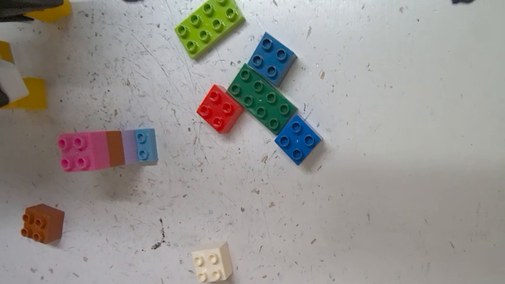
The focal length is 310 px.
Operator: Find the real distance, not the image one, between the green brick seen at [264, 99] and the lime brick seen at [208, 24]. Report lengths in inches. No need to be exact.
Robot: Around 3 in
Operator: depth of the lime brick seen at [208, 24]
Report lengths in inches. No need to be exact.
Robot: Around 12 in
